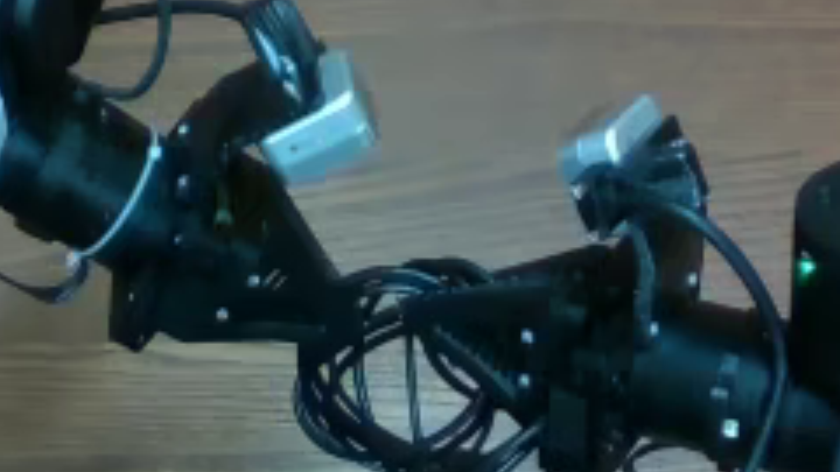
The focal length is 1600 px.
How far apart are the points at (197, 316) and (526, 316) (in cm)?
12.8
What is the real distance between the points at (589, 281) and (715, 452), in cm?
8.0
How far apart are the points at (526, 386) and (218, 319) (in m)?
0.128
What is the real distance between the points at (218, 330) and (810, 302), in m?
0.228
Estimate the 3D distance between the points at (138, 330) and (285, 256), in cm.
6.6
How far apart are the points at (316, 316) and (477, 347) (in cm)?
6.8
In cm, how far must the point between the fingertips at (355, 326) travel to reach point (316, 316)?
1.7
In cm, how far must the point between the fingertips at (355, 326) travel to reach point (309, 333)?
2.1
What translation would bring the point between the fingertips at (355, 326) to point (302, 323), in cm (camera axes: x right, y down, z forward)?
-2.2, -0.1, -1.2
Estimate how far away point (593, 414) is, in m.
0.583
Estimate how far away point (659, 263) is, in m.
0.621
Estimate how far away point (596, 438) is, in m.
0.589
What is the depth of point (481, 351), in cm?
65.6
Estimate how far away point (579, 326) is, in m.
0.602
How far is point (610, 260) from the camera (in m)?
0.623
